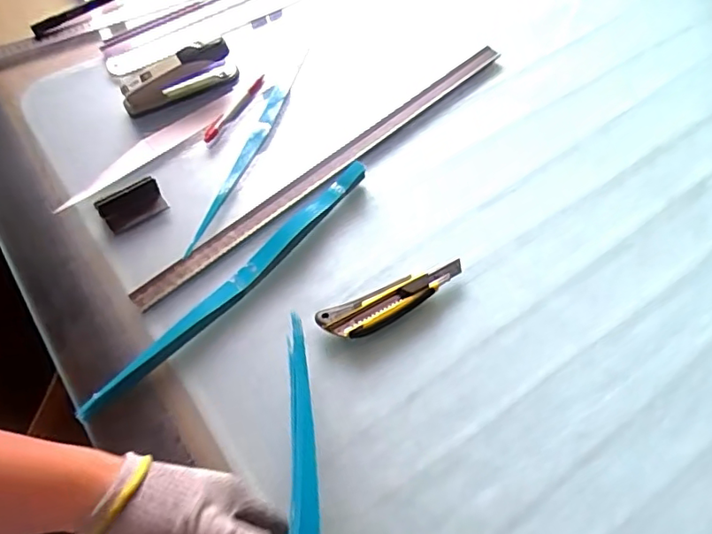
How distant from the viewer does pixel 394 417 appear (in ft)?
1.723

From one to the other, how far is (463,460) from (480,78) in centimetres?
49.1

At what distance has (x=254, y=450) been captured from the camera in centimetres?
54.1

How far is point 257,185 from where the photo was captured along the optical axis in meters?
0.656

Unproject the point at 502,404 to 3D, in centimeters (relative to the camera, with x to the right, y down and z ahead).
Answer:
(14.4, 13.5, 53.5)

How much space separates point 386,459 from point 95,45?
65.3 centimetres

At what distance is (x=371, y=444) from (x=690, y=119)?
0.597m

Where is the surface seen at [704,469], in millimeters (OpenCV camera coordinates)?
(327, 190, 513)

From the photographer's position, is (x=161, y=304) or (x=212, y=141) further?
(x=212, y=141)

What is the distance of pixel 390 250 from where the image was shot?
61.2 centimetres

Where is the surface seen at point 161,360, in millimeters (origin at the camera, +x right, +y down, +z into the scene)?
(-189, 91, 531)

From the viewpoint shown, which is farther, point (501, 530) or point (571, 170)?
point (571, 170)

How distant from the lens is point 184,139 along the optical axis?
2.156 feet

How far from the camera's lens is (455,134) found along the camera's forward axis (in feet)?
2.240

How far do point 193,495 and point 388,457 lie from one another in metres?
0.193

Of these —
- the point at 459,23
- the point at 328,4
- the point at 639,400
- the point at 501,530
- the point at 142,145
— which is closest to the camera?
the point at 501,530

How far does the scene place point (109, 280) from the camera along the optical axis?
1.854ft

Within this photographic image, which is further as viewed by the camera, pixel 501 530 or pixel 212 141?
pixel 212 141

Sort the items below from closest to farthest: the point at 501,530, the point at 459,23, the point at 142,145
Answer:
the point at 501,530 → the point at 142,145 → the point at 459,23

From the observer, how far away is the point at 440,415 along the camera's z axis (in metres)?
0.529

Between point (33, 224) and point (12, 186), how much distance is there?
2.77 inches

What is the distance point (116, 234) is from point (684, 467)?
2.038 feet

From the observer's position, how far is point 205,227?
1.940 feet
